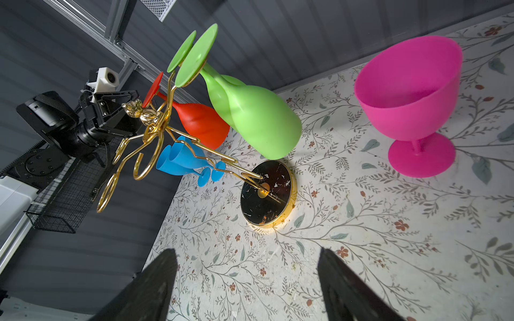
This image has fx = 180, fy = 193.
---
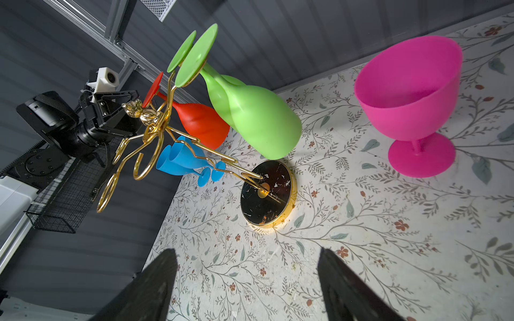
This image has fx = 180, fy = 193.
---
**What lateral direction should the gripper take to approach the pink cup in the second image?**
right

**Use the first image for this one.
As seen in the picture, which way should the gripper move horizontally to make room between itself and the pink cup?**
left

